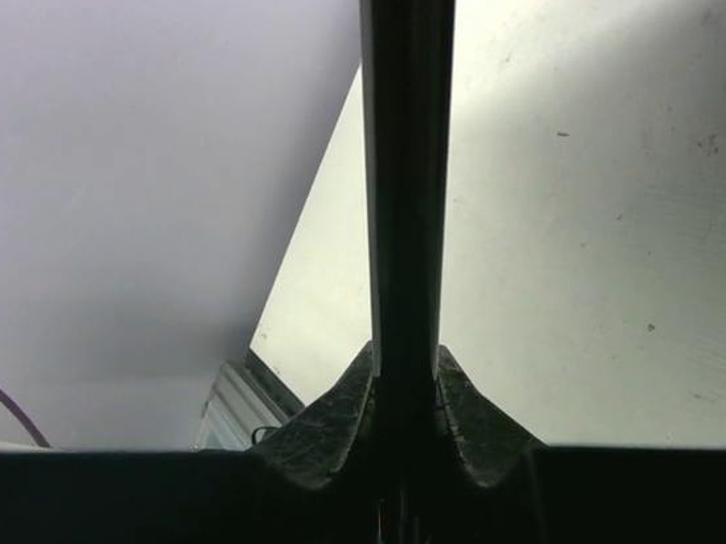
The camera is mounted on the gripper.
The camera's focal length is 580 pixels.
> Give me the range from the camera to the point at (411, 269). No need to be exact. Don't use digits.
nine centimetres
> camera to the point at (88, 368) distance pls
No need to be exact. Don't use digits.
seventy-six centimetres
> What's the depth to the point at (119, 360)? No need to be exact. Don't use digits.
seventy-eight centimetres
